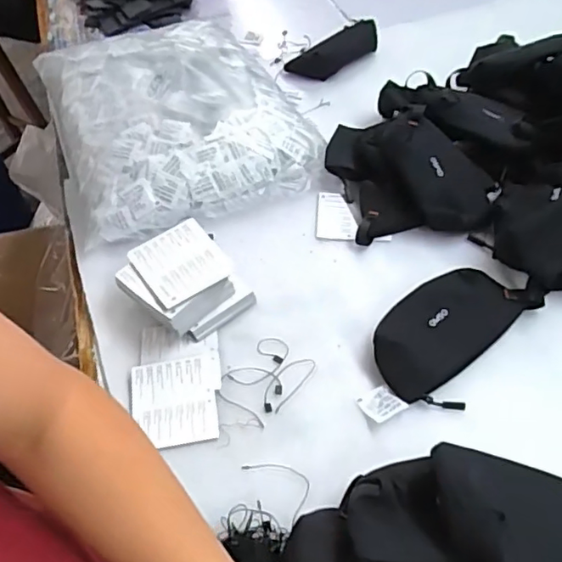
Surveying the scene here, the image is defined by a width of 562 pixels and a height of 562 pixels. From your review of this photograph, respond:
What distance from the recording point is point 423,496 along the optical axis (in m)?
0.501

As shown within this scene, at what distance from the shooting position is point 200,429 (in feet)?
1.950

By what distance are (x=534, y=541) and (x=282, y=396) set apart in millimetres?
273

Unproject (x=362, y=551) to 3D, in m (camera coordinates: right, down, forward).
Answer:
(0.065, 0.215, 0.449)

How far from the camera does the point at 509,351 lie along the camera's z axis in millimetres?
644

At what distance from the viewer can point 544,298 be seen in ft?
2.276

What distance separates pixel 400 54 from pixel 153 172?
61.1cm

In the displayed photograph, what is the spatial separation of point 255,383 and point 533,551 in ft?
1.013

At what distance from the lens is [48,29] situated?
120.5 cm

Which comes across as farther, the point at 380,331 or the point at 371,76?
the point at 371,76

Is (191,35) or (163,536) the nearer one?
(163,536)

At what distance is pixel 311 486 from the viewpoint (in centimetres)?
55.8

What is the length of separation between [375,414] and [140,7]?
3.356 ft

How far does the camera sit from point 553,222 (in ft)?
2.115

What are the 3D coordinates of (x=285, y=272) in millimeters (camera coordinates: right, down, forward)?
(6, -12, 731)

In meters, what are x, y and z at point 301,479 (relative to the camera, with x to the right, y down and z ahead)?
(0.021, 0.197, 0.562)

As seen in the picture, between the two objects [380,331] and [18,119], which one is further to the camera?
[18,119]

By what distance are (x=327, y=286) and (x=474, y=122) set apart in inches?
13.97

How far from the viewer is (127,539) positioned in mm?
336

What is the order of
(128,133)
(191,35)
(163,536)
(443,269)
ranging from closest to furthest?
(163,536), (443,269), (128,133), (191,35)

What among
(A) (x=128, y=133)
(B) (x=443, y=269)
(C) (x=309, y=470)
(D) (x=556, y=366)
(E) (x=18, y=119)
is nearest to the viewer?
(C) (x=309, y=470)

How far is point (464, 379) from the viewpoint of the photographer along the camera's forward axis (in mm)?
620

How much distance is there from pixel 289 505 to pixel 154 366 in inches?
8.49
